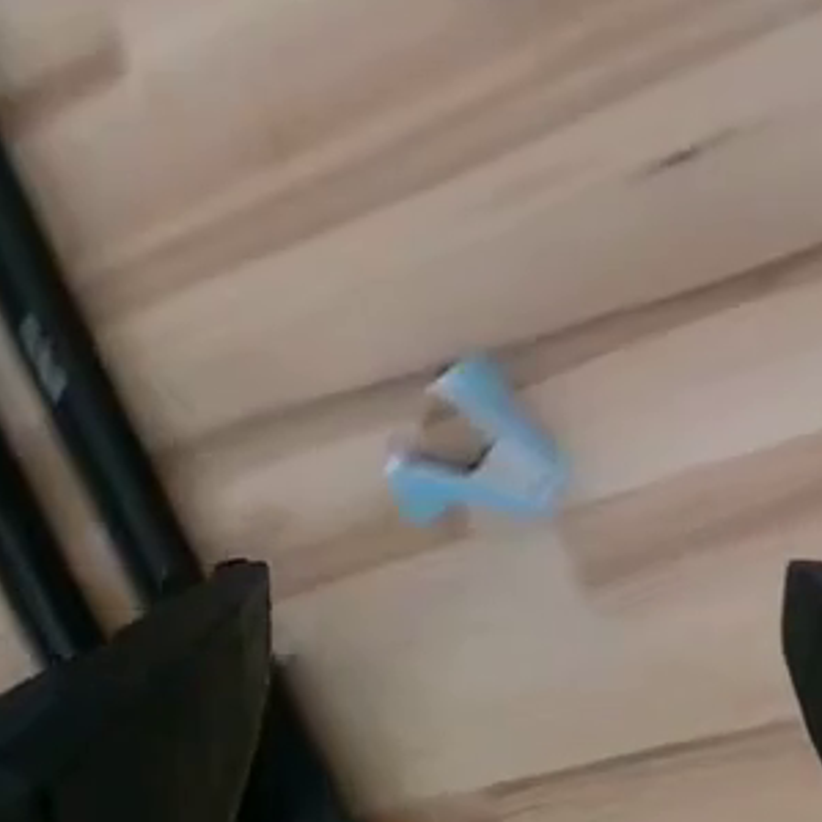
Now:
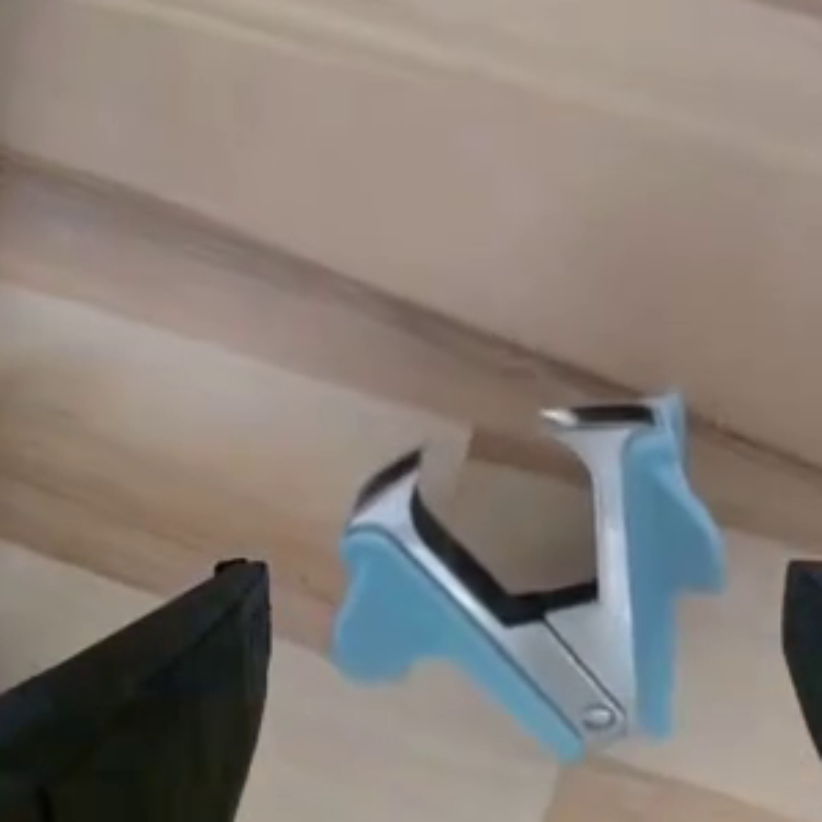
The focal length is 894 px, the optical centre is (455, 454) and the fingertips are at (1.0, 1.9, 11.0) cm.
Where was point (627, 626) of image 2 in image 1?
[516, 442]
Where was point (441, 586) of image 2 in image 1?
[430, 473]
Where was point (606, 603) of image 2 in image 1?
[497, 442]
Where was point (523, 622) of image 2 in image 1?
[472, 467]
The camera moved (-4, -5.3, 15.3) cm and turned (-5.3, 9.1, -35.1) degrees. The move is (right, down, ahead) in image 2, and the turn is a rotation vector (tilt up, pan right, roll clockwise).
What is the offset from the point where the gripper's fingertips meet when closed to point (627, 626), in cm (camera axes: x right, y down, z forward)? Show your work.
Same point in image 1: (516, 442)
Lens distortion: small
Corrected for the turn = (516, 442) rotated by (5.3, -9.1, 35.1) degrees = (403, 359)
Disparity in y = 359 − 626 = -267 px
Pixels from centre = 359 − 454 = -95 px
Depth = (focal length × move down − pixels from centre × move ahead) / disparity = (894 × (-5.3) − (-95) × 15.3) / (-267) = (-4738.2 − (-1453.5)) / (-267) = -3284.7 / (-267) = 12.3 cm
Right of the camera = (x − centre x) × depth / focal length = (627 − 455) × 12.3 / 894 = 2.4 cm
Down from the camera = (y − centre y) × depth / focal length = (626 − 454) × 12.3 / 894 = 2.4 cm
From the fingertips = (right, down, depth) − fingertips = (2.4, 2.4, 12.3) − (1.0, 1.9, 11.0) = (1.4, 0.5, 1.3) cm
Between the fingers? maybe
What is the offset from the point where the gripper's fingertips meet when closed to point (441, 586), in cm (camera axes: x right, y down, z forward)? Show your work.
Same point in image 1: (430, 473)
Lens distortion: small
Corrected for the turn = (430, 473) rotated by (5.3, -9.1, 35.1) degrees = (313, 334)
Disparity in y = 334 − 586 = -252 px
Pixels from centre = 334 − 454 = -120 px
Depth = (focal length × move down − pixels from centre × move ahead) / disparity = (894 × (-5.3) − (-120) × 15.3) / (-252) = (-4738.2 − (-1836)) / (-252) = -2902.2 / (-252) = 11.5 cm
Right of the camera = (x − centre x) × depth / focal length = (441 − 455) × 11.5 / 894 = -0.2 cm
Down from the camera = (y − centre y) × depth / focal length = (586 − 454) × 11.5 / 894 = 1.7 cm
From the fingertips = (right, down, depth) − fingertips = (-0.2, 1.7, 11.5) − (1.0, 1.9, 11.0) = (-1.2, -0.2, 0.5) cm
Between the fingers? maybe
